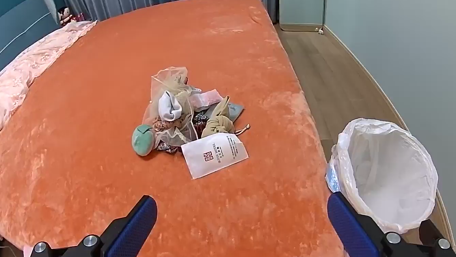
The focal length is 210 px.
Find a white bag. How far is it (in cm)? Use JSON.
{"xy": [214, 152], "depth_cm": 37.7}
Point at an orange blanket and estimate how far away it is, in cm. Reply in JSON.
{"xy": [246, 236], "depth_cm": 30.2}
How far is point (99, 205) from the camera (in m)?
0.34
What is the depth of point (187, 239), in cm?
30.0
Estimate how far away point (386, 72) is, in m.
1.10
